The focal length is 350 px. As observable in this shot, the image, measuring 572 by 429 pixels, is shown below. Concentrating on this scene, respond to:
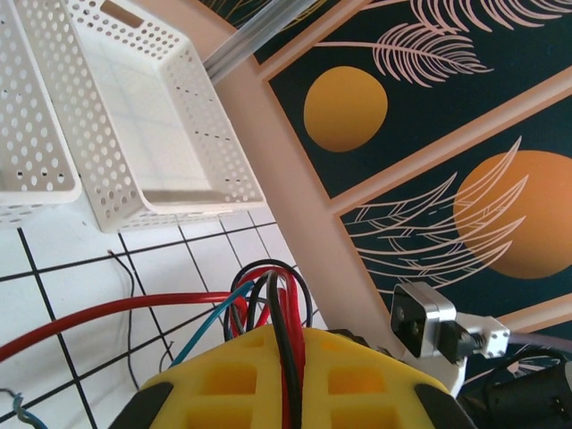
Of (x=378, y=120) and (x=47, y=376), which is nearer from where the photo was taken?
(x=47, y=376)

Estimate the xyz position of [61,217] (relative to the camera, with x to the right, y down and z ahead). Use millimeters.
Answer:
(-223, 1, 351)

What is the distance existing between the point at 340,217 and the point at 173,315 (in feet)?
1.47

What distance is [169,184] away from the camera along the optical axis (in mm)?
514

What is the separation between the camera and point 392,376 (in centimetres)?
6.6

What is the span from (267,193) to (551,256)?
0.57 m

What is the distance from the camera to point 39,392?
27.1cm

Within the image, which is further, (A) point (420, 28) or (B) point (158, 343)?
(A) point (420, 28)

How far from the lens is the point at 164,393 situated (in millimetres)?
61

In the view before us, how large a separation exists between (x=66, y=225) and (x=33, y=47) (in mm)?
230

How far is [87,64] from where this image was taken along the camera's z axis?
37.2cm

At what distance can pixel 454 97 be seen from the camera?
657 millimetres

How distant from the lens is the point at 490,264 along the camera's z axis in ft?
2.16

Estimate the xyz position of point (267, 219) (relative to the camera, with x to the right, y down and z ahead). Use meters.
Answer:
(-0.034, 0.006, 0.731)

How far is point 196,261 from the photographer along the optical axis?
489 mm

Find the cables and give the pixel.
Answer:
[273,296]

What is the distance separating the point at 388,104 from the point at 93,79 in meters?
0.54
